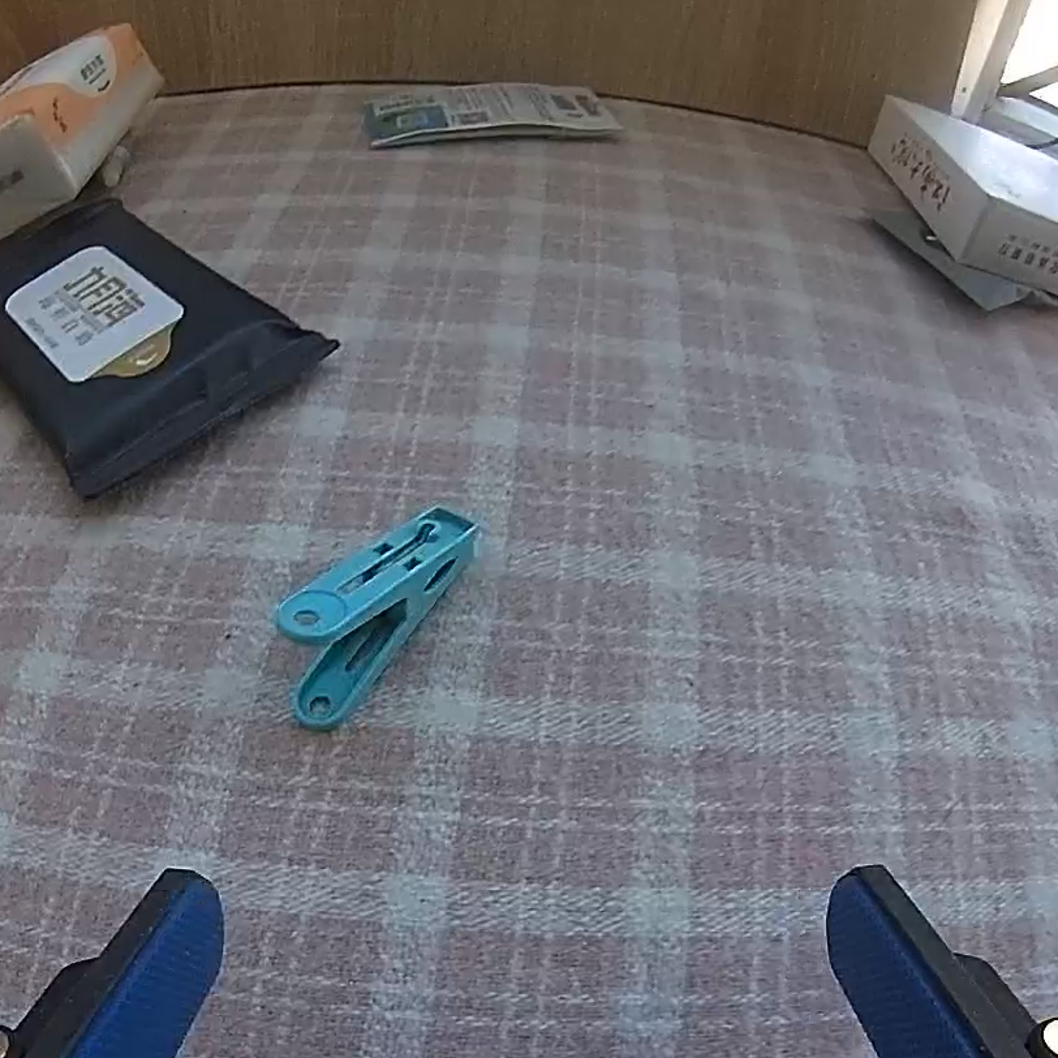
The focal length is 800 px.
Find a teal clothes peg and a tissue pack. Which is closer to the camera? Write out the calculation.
Teal clothes peg: pixel (374, 613), depth ≈ 15.4 cm
Tissue pack: pixel (33, 143), depth ≈ 20.0 cm
Compare the depths: 15.4 < 20.0
Answer: teal clothes peg
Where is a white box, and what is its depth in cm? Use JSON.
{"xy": [1016, 215], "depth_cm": 22.5}
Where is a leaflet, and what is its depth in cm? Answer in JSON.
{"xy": [489, 114], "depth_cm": 28.0}
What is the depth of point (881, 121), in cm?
28.4
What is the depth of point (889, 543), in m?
0.19
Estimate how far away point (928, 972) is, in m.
0.08
